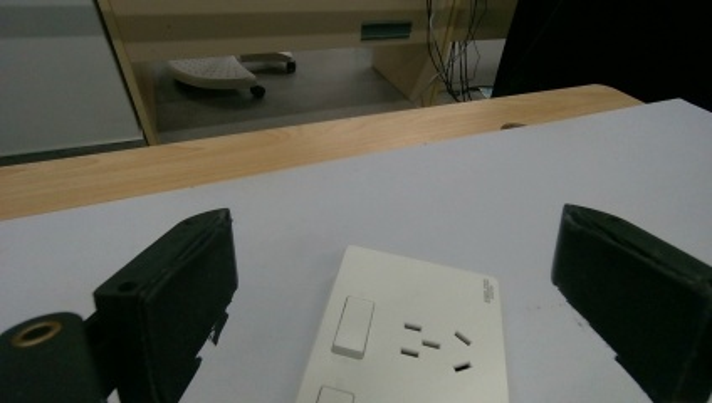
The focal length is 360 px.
Which of these two is further from the camera: the spot at pixel (570, 324), the spot at pixel (447, 89)?
1: the spot at pixel (447, 89) 2: the spot at pixel (570, 324)

1

How far does the spot at pixel (68, 287) sit from the spot at pixel (570, 324)?
1: 55.0 centimeters 2: 27.6 centimeters

2

Give the depth of the spot at pixel (251, 284) relative to the camera.
1: 20.5 centimeters 2: 11.2 centimeters

1

Which is nearer to the camera, would you say: the spot at pixel (68, 287) or the spot at pixel (172, 141)?
1: the spot at pixel (68, 287) 2: the spot at pixel (172, 141)

1

the camera and the spot at pixel (17, 225) less than 50 centimeters apart?
1: Yes 2: No

1

The spot at pixel (177, 387) — depth?
1: 6.8 centimeters 2: 3.1 centimeters

1

Determine the distance from the spot at pixel (177, 387) to the spot at pixel (172, 141).
1: 300.9 centimeters 2: 72.5 centimeters 3: 147.7 centimeters 4: 35.6 centimeters

3

